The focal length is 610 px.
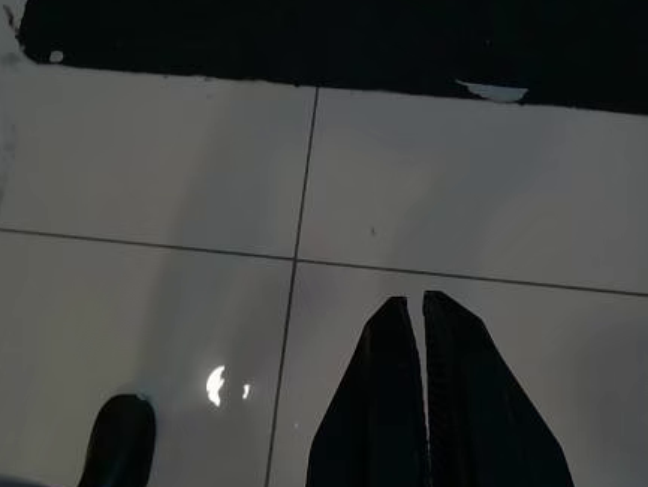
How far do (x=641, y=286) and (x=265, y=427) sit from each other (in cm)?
45.0

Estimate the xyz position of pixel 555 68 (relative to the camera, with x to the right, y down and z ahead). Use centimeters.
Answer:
(28.5, -21.5, 72.6)

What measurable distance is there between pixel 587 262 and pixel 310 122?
1.202 feet

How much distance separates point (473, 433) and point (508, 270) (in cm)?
64.3

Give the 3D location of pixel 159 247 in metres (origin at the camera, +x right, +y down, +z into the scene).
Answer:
(-0.194, 0.006, 0.724)

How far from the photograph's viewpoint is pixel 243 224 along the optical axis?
2.365 feet

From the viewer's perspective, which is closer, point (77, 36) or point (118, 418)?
point (118, 418)

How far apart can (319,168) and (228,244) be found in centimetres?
14.1

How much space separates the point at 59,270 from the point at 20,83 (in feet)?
0.850

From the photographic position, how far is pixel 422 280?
69.0 centimetres

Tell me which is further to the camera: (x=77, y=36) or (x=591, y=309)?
(x=77, y=36)

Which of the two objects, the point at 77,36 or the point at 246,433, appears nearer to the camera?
the point at 246,433

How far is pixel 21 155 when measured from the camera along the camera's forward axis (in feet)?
2.521

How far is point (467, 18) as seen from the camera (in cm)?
74.9

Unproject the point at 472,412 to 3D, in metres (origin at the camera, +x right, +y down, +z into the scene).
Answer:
(0.019, 0.021, 0.075)

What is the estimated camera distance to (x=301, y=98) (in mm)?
747

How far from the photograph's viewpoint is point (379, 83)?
742mm

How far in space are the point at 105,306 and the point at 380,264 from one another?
0.324 m

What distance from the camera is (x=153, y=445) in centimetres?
67.3

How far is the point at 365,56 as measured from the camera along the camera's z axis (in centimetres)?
75.0

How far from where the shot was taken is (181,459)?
666mm
